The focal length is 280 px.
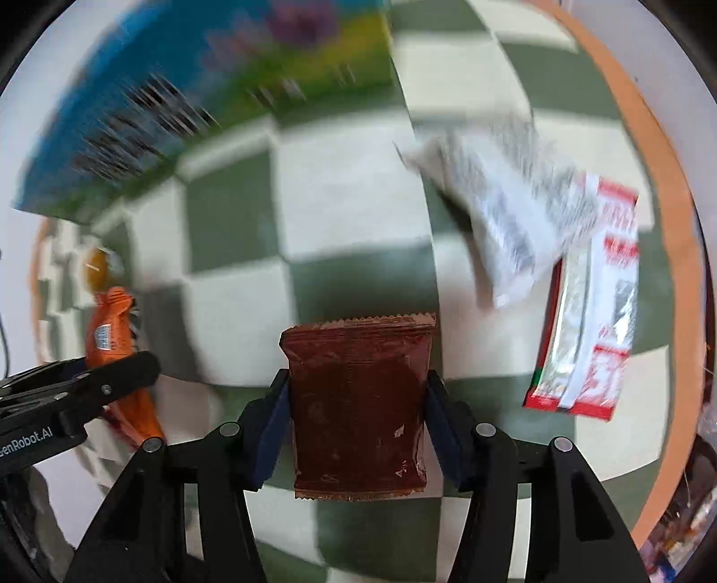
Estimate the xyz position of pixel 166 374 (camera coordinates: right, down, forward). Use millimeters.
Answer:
(-190, 69, 220)

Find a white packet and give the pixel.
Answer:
(506, 215)

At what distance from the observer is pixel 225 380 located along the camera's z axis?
0.199m

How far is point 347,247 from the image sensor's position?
0.175m

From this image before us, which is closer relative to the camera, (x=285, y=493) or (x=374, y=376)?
(x=374, y=376)

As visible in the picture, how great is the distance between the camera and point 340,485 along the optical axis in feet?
0.325

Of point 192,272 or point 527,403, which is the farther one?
point 192,272

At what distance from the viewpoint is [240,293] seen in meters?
0.194

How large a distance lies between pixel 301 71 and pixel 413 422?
192mm

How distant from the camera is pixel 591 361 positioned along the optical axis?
0.402 ft

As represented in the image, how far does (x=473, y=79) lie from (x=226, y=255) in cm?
23.7

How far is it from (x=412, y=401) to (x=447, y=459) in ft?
0.104

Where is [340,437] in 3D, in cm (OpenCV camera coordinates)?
(-0.7, 5.2, 10.1)

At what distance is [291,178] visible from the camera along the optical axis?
180 mm

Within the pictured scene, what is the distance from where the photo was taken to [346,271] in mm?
176

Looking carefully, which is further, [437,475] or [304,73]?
[437,475]

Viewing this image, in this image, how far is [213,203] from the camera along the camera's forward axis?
195 mm

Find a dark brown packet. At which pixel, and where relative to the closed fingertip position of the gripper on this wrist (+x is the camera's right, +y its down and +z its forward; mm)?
(358, 403), offset (-1, 1, -29)

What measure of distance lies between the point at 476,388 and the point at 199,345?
8.43 inches
